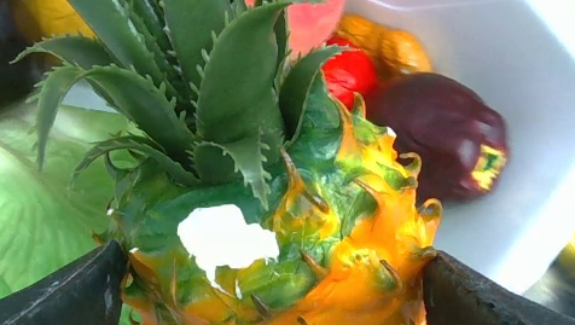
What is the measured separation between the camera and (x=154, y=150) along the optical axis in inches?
4.76

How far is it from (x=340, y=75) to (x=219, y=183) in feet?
0.59

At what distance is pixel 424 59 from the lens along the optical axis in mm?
307

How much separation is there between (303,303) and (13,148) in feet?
0.64

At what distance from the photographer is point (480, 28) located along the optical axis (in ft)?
0.86

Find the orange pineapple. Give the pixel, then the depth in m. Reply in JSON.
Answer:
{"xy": [283, 273], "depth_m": 0.114}

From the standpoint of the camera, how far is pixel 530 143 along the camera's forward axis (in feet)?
0.86

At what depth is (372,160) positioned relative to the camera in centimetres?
13.2

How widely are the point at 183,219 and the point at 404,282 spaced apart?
57mm

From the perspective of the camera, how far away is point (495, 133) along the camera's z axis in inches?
9.92

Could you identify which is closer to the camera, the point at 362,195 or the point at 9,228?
the point at 362,195

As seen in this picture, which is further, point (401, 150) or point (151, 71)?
point (401, 150)

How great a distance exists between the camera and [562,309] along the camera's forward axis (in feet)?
1.35

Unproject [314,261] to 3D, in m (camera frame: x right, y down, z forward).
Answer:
(0.006, 0.022, 0.113)

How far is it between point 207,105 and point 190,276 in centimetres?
3.8

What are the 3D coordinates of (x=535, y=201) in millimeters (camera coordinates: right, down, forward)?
(115, 18, 241)

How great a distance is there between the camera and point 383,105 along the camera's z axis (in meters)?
0.27

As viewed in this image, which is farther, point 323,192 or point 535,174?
point 535,174
